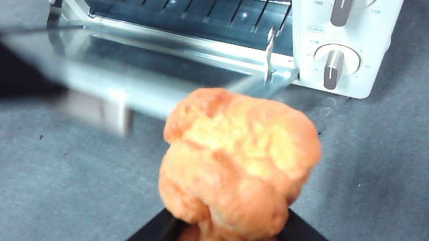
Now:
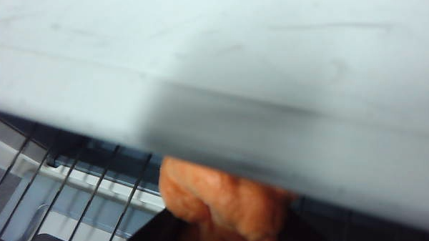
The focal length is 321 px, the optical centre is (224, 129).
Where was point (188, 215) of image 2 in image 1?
moved
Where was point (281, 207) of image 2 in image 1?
on the gripper
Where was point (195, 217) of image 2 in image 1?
moved
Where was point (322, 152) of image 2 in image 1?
out of view
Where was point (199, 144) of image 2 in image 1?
out of view
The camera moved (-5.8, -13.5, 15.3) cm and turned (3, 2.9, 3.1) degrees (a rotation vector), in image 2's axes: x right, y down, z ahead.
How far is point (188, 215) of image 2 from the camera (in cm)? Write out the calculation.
Same point in image 1: it moved, so can't triangulate
Depth by eye ≈ 8.8 cm
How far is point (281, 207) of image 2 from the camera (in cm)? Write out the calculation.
Same point in image 1: it moves with the camera, so can't triangulate
Depth by eye ≈ 8.5 cm
